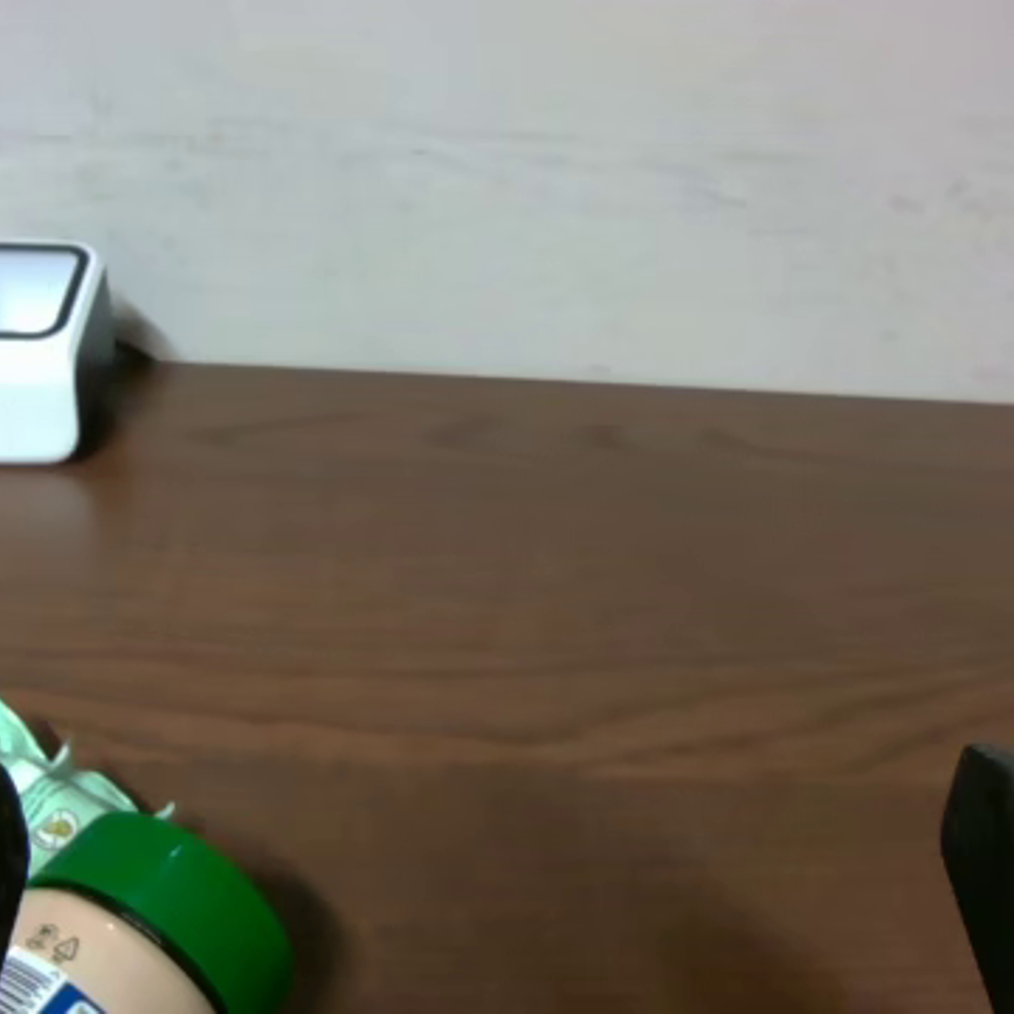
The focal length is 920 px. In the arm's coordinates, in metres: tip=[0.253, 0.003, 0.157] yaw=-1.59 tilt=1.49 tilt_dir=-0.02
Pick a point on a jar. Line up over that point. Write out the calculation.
Jar: at (153, 930)
Where the gripper would land: below the picture
Offset right in the picture ≈ -0.064 m
Offset up in the picture ≈ 0.060 m
Picture right, in the arm's axes = (cos(yaw), sin(yaw)) = (cos(-1.59), sin(-1.59)) = (-0.019, -1.000)
Picture up, in the arm's axes = (-sin(yaw), cos(yaw)) = (1.000, -0.019)
Move = offset right × picture right + offset up × picture up = -0.064 × (-0.019, -1.000) + 0.060 × (1.000, -0.019) = (0.061, 0.063) m
Goal = tip + move = (0.253, 0.003) + (0.061, 0.063) = (0.314, 0.066) m
Distance to move = √(0.061² + 0.063²) = 0.088 m
Lined up to begin with (within 0.02 m)? 0.088 ≥ 0.02, so no
